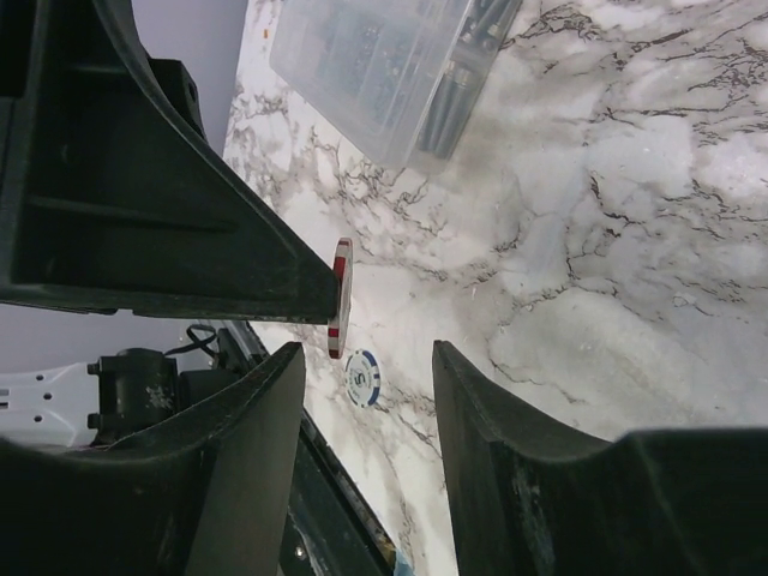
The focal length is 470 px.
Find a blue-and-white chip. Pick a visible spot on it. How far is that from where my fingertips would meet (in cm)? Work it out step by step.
Where the fingertips would meet: pixel (367, 353), depth ≈ 14.9 cm
Blue-and-white chip: pixel (363, 377), depth ≈ 33.0 cm
Forward = object depth - fingertip depth = 33.0 - 14.9 = 18.1 cm
Right of the fingertips ≈ -1.1 cm
Down from the fingertips ≈ 4.1 cm
Distance = sqrt(forward^2 + right^2 + down^2) = sqrt(18.1^2 + (-1.1)^2 + 4.1^2) = 18.6 cm
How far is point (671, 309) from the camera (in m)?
0.171
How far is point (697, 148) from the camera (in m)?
0.165
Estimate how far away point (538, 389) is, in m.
0.216
